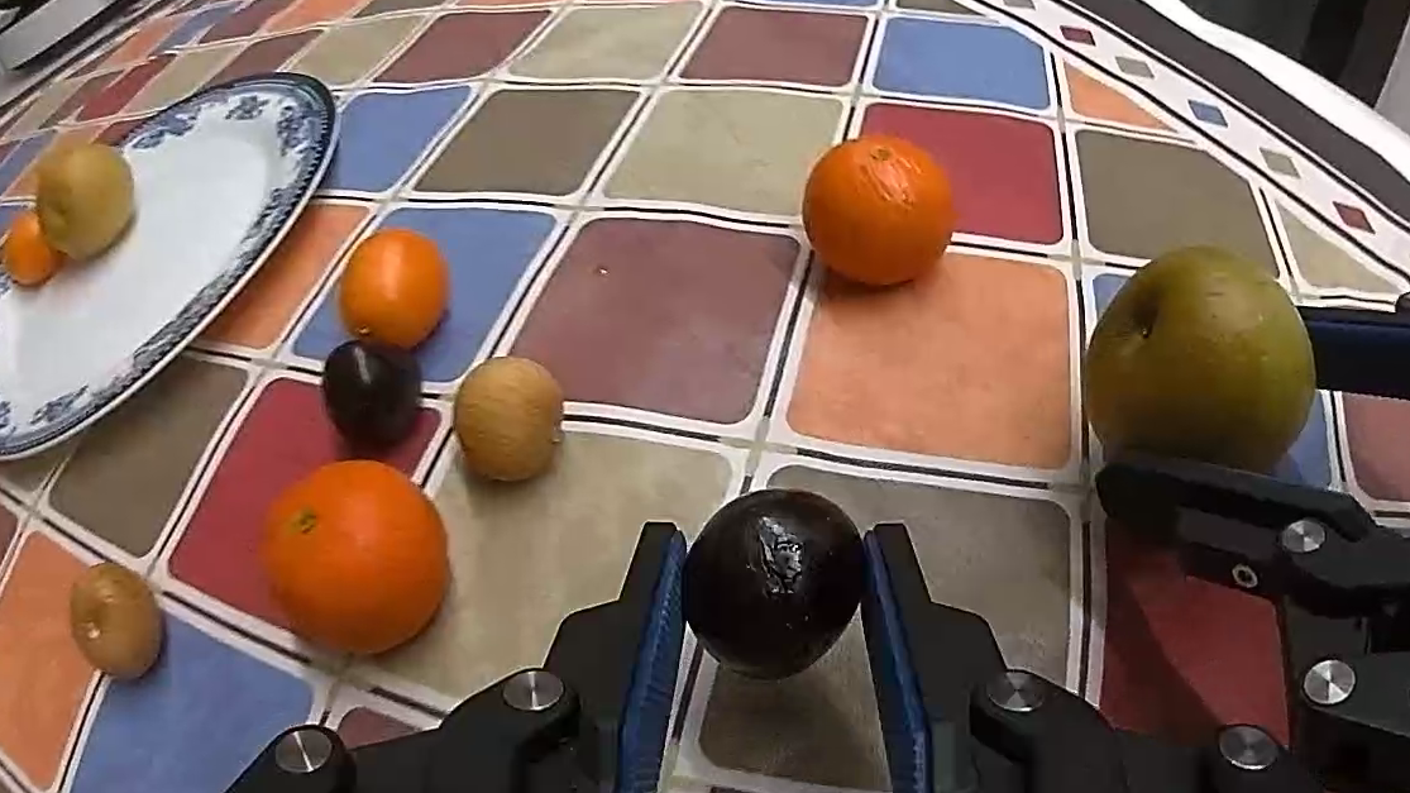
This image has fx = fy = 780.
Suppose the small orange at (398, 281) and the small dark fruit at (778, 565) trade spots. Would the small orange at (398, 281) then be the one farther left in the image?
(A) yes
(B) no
B
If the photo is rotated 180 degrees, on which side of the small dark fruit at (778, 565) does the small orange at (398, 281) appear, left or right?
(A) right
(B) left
A
